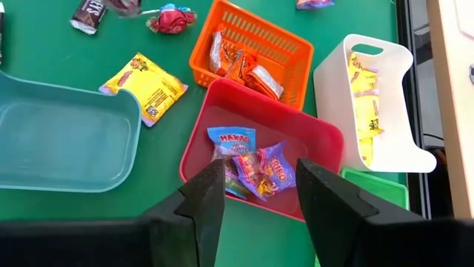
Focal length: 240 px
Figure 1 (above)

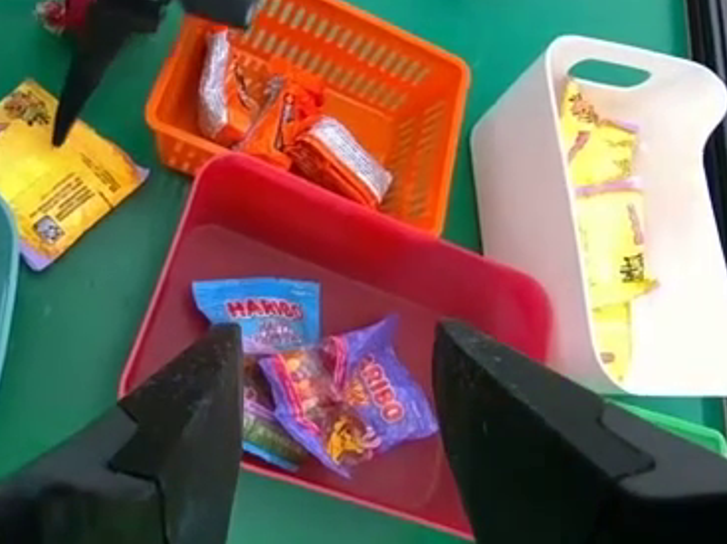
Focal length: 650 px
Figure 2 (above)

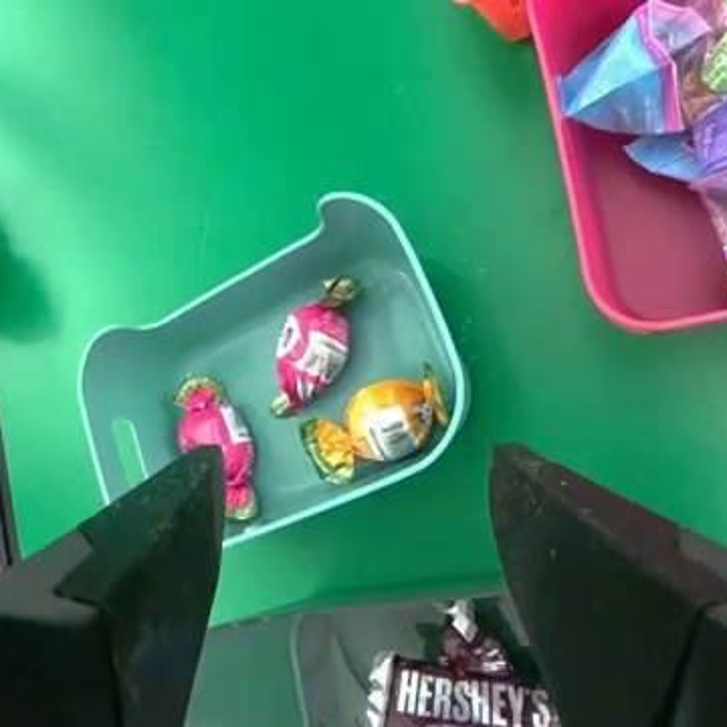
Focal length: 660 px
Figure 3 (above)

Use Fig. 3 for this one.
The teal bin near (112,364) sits 8.1 inches from the gripper's fingertips.
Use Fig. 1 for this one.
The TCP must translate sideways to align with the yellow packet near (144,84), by 4.9 inches left.
